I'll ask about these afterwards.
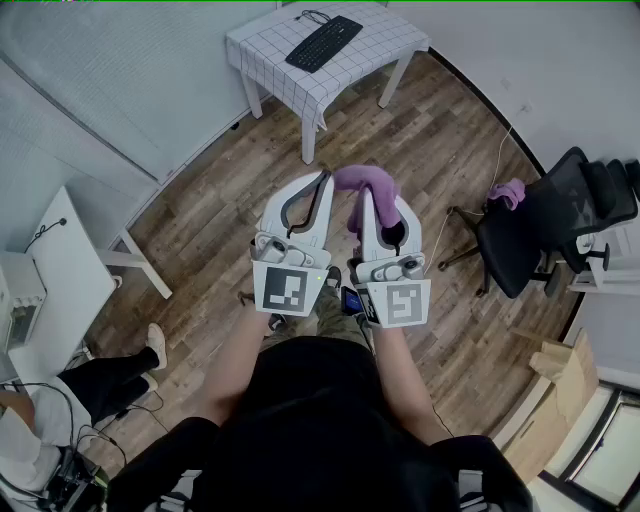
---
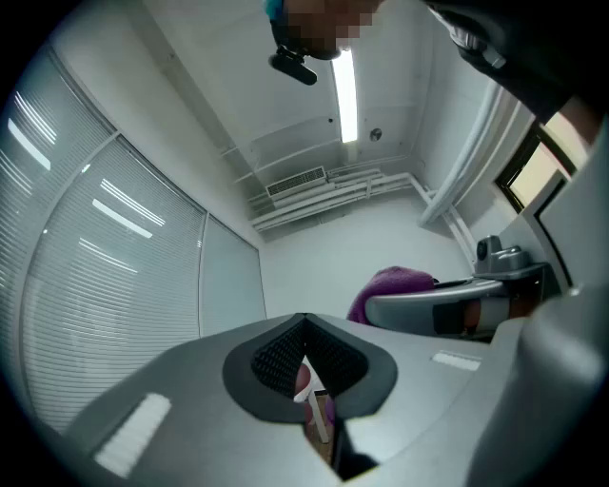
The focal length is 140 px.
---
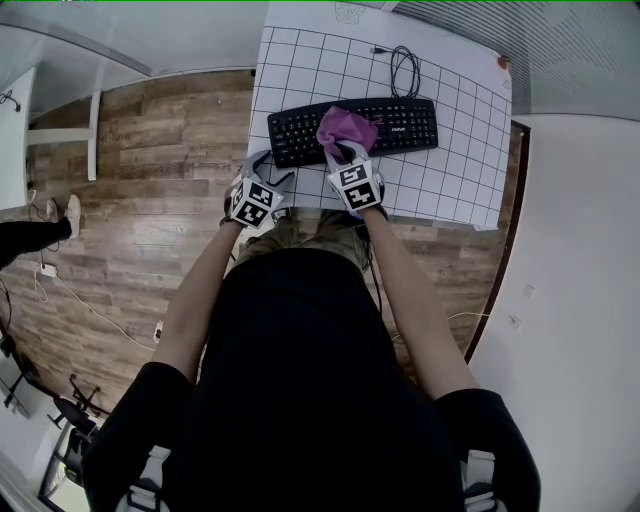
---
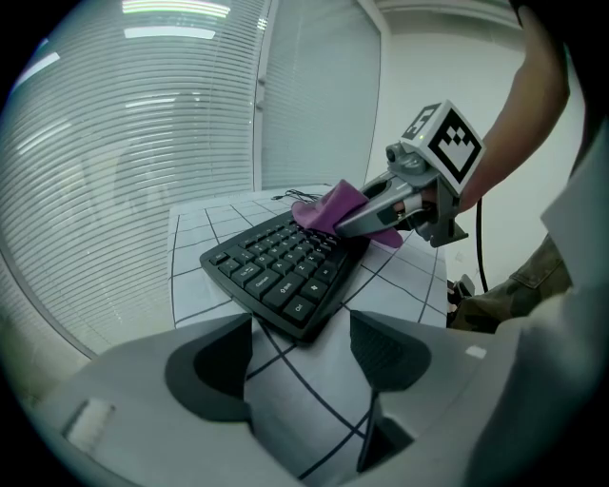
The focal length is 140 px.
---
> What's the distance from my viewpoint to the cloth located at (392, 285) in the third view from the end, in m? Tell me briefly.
Maybe 0.10m.
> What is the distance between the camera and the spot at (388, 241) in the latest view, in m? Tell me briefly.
Around 0.19m.
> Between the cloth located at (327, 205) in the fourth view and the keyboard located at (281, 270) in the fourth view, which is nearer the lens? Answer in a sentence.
The closer one is the keyboard.
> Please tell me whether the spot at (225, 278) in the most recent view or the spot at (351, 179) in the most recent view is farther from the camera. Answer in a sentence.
The farther one is the spot at (351, 179) in the most recent view.
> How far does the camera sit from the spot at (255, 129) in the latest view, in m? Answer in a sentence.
That's 0.43m.
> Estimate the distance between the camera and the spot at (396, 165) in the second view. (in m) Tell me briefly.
Roughly 2.13m.
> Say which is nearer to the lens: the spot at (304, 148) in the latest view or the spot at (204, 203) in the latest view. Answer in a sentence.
The spot at (204, 203) in the latest view is in front.
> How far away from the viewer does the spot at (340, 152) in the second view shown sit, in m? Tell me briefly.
2.03m or so.
